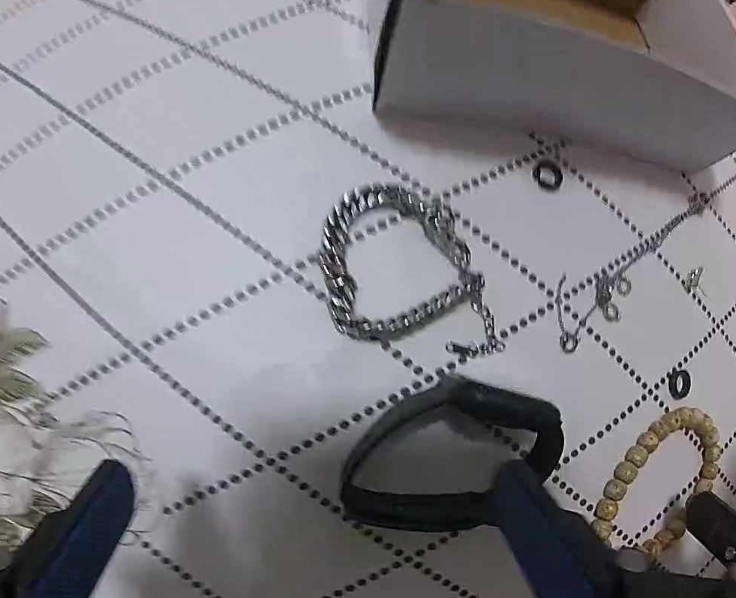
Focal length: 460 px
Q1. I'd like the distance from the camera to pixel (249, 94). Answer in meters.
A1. The distance between the lens and pixel (249, 94) is 0.179 m.

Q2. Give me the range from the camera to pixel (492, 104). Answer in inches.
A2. The z-distance from the camera to pixel (492, 104) is 6.8 in.

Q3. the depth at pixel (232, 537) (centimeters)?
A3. Seen from the camera, pixel (232, 537) lies at a depth of 14.7 cm.

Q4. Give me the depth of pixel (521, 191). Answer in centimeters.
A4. The z-distance from the camera to pixel (521, 191) is 18.7 cm.

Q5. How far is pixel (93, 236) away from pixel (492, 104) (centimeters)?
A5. From pixel (93, 236) to pixel (492, 104) it is 17.0 cm.

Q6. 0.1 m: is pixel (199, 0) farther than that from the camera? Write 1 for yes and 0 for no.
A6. 1

